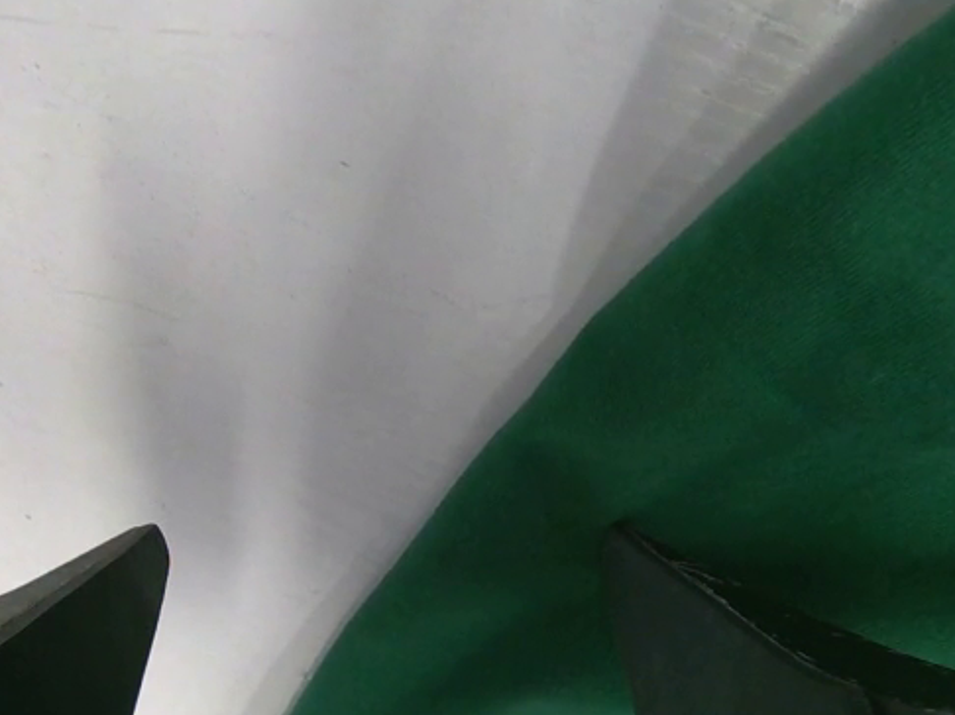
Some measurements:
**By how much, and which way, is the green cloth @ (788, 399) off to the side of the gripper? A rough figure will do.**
6 cm to the right or so.

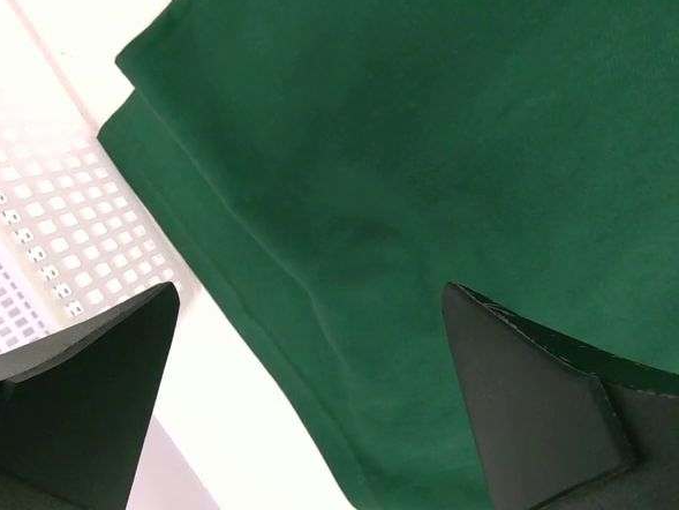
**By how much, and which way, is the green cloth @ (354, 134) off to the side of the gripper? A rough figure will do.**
2 cm to the right or so.

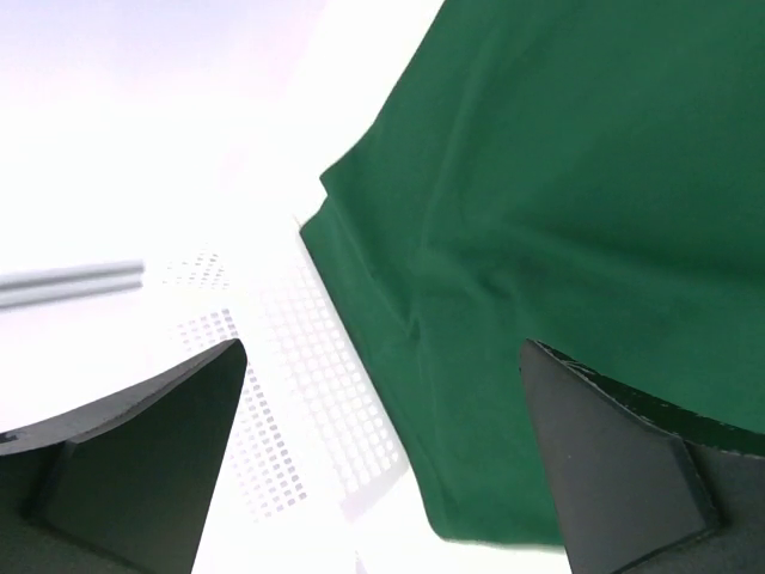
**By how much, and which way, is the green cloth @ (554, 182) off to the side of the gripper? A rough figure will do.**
9 cm to the right or so.

